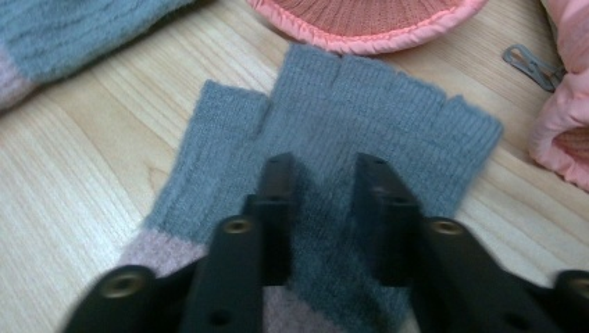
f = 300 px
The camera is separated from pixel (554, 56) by 14.0cm.
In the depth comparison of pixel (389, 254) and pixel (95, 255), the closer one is pixel (389, 254).
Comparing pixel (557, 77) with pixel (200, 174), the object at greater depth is pixel (557, 77).
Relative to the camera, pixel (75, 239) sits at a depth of 11.2cm.
